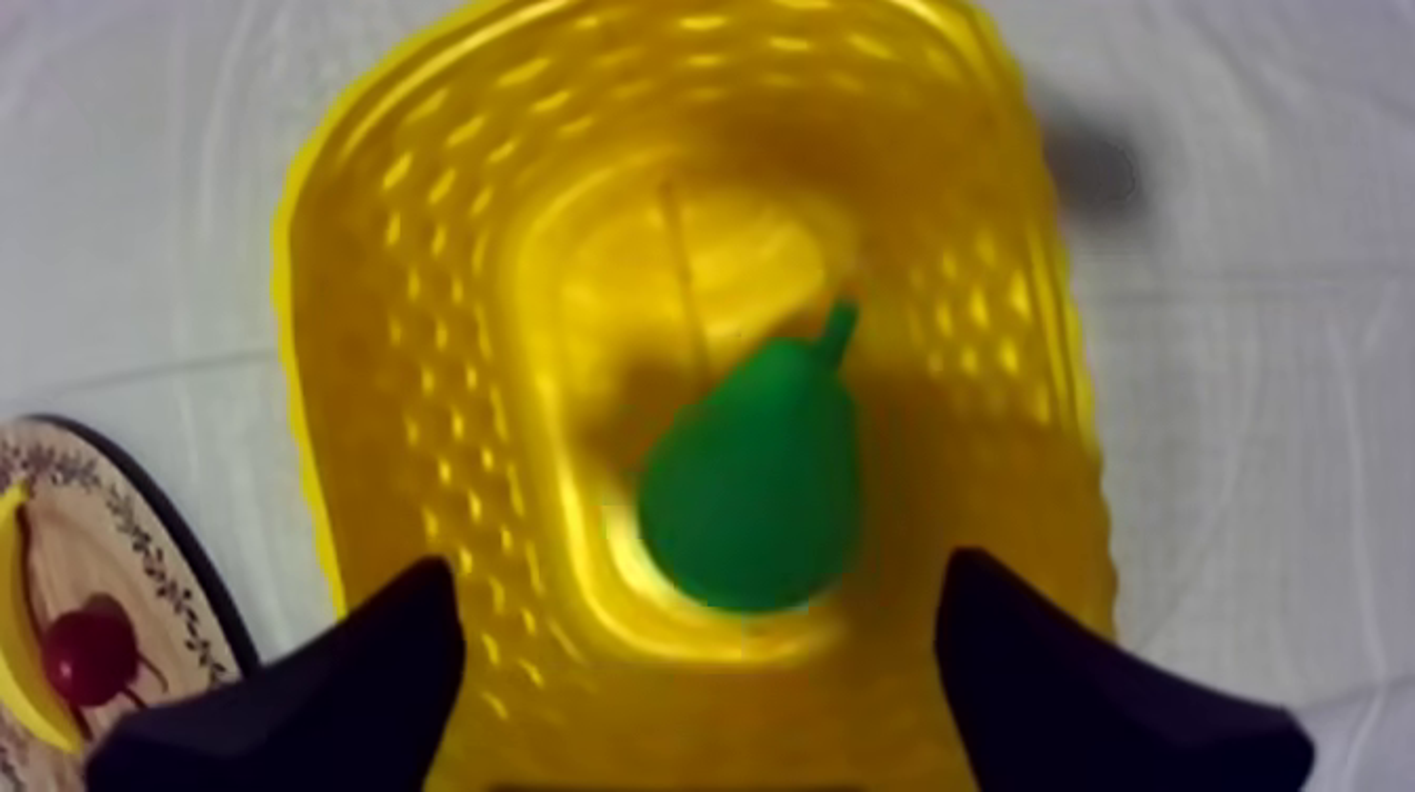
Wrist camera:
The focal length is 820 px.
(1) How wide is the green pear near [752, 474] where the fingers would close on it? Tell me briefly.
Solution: 7cm
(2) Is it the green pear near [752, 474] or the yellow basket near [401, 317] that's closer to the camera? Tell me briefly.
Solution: The yellow basket, it seems.
